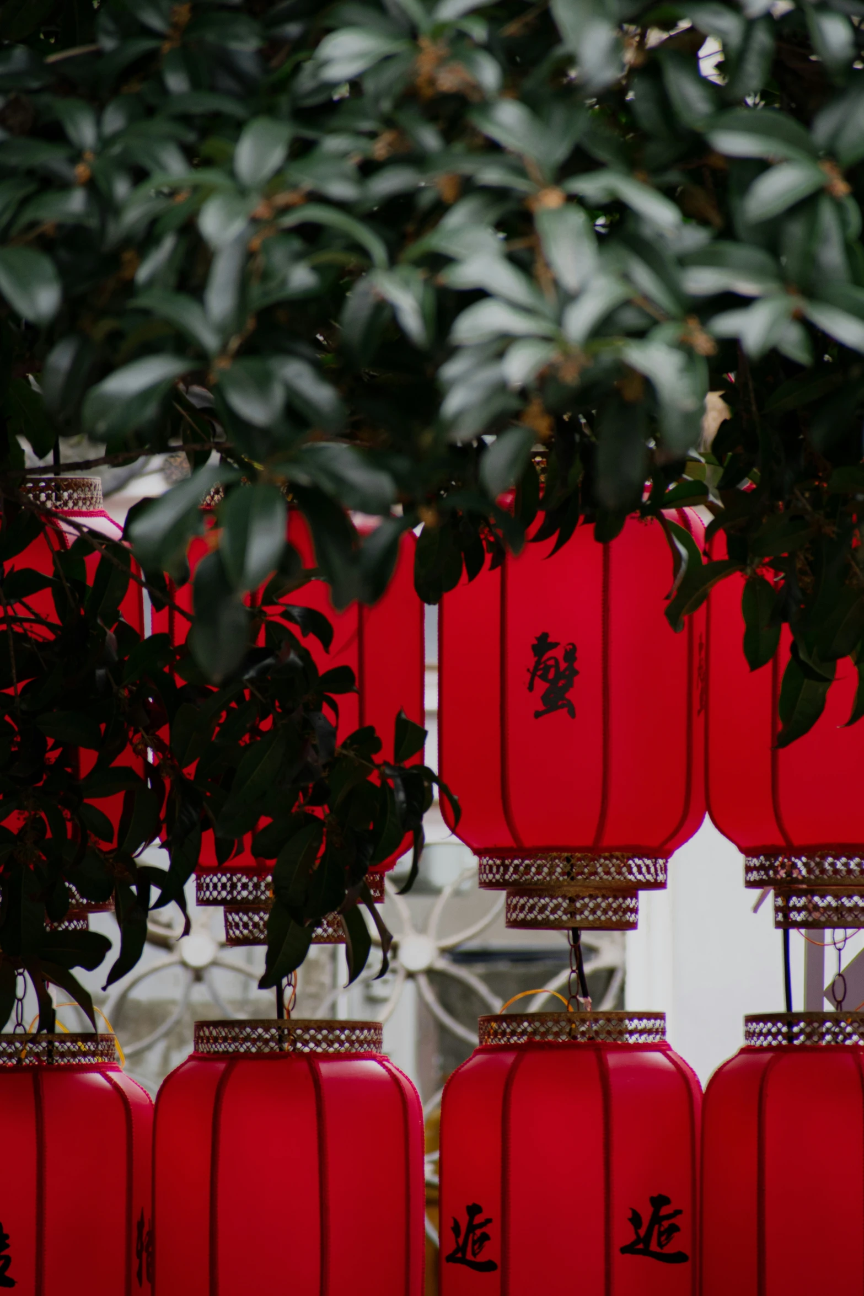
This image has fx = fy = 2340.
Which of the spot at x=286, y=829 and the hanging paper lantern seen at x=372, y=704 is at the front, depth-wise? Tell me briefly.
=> The spot at x=286, y=829 is closer to the camera.
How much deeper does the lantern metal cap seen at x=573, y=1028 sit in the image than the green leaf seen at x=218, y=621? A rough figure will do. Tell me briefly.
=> Something like 3ft.
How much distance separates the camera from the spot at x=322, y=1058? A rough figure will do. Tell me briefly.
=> Estimated at 8ft.
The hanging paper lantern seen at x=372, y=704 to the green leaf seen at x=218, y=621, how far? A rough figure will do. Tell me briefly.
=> ~3ft
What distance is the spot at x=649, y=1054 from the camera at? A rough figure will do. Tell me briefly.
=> I'd say 9ft.
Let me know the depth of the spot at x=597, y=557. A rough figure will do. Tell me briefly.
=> I'd estimate 8ft.
